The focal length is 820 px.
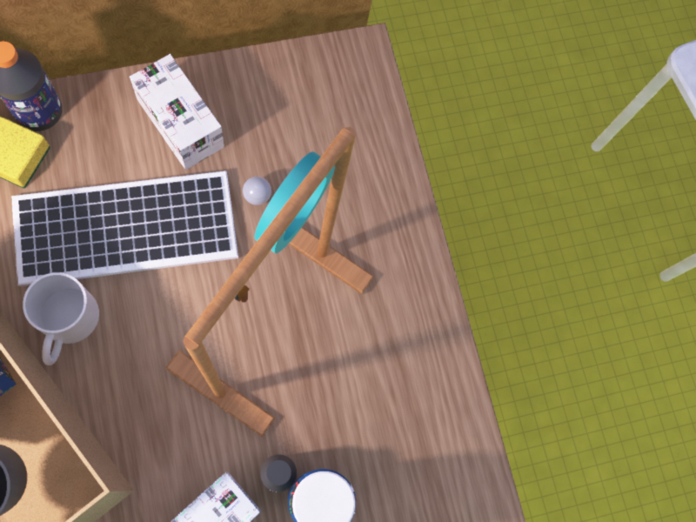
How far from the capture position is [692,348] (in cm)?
204.1

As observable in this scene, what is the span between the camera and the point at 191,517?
3.292ft

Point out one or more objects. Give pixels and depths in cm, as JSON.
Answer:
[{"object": "ball", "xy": [257, 190], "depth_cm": 115.9}, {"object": "jar", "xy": [322, 498], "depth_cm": 95.0}, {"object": "mug", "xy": [59, 311], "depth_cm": 112.5}, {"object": "keyboard", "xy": [123, 227], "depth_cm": 115.1}]

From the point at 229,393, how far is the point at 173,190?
29.9 cm

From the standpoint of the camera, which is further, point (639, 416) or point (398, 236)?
point (639, 416)

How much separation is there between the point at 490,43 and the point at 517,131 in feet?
0.866

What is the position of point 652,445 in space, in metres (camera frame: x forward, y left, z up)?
(1.968, -0.728, -0.443)

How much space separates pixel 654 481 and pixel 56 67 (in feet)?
5.199

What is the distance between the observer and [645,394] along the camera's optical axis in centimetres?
199.9

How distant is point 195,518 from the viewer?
1.004 m

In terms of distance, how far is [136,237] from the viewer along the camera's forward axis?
3.768ft

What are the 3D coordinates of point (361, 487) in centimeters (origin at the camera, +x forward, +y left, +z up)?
(110.3, -1.8, -30.4)

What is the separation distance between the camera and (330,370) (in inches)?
44.93

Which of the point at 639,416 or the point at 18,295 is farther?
the point at 639,416

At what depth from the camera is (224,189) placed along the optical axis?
1.182 m

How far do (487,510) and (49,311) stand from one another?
65.5 centimetres

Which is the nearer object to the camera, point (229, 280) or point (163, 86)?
point (229, 280)

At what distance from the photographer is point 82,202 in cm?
115.5
